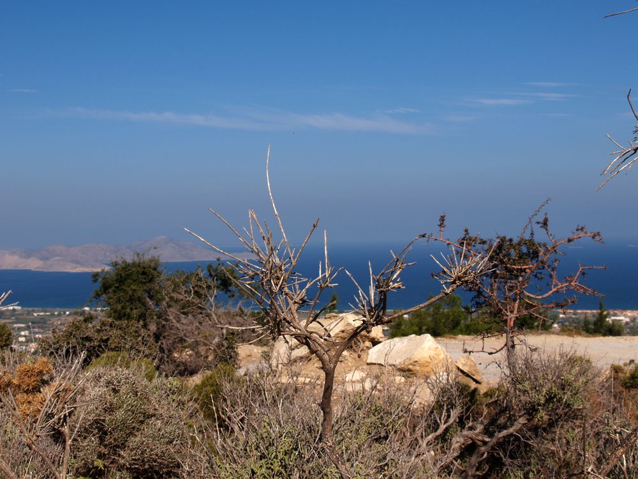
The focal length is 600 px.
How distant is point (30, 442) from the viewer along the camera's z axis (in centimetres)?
476

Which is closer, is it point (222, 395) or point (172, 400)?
point (222, 395)

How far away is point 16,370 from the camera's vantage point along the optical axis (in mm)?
9727

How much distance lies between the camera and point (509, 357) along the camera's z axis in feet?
31.0

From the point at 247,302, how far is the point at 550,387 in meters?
12.5

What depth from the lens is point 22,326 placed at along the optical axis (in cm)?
2086

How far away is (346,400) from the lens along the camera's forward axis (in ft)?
22.5

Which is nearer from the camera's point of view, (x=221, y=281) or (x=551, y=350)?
(x=551, y=350)

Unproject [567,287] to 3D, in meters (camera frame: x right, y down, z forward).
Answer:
(4.01, 0.78, 9.73)

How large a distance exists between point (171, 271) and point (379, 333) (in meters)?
8.45

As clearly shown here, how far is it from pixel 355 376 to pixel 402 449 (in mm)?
6565

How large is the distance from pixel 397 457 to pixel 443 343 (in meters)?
14.4

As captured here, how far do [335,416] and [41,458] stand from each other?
3.53m

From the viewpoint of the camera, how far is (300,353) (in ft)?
45.9

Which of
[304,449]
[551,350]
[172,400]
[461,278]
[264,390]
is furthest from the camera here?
[551,350]

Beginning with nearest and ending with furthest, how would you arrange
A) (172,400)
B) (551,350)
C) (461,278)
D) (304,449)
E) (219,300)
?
(461,278) → (304,449) → (172,400) → (551,350) → (219,300)

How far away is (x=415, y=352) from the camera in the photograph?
44.1 feet

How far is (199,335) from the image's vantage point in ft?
57.4

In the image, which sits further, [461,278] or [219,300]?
[219,300]

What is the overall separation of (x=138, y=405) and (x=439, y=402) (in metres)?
5.18

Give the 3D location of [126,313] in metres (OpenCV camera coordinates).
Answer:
(-5.86, 2.24, 18.28)

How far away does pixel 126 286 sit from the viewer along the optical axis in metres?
19.0

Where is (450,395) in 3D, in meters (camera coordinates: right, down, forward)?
(2.14, 2.55, 9.84)
